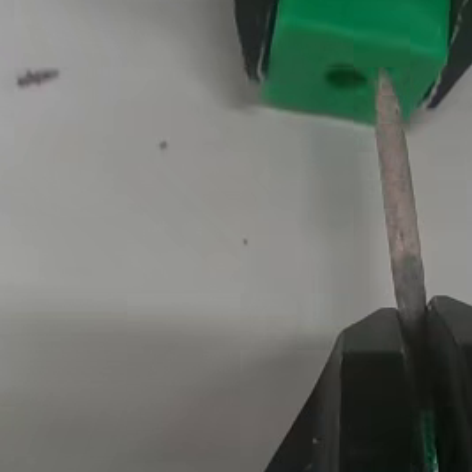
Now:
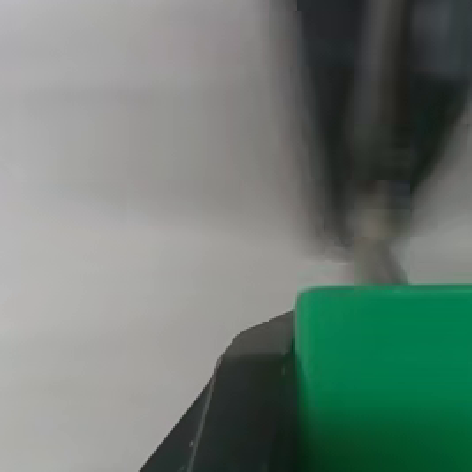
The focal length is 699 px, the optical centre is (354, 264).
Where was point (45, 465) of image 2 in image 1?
[101, 20]
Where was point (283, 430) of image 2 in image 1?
on the gripper
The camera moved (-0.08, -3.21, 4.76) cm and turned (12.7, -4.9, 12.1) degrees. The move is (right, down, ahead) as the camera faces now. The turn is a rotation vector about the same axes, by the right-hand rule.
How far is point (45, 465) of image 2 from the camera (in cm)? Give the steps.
Same point in image 1: (101, 20)
Lens distortion: small
Without the rotation = (101, 20) rotated by (-12.7, 4.9, -12.1) degrees = (149, 234)
Disparity in y = 234 − 465 = -231 px
Pixels from centre = 234 − 264 = -30 px
Depth = (focal length × move down − pixels from centre × move ahead) ÷ disparity = (699 × (-3.21) − (-30) × 4.76) ÷ (-231) = (-2243.79 − (-142.8)) ÷ (-231) = -2100.99 ÷ (-231) = 9.1 cm
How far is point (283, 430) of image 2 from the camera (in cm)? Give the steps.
Same point in image 1: it moves with the camera, so can't triangulate
Depth by eye ≈ 6.8 cm
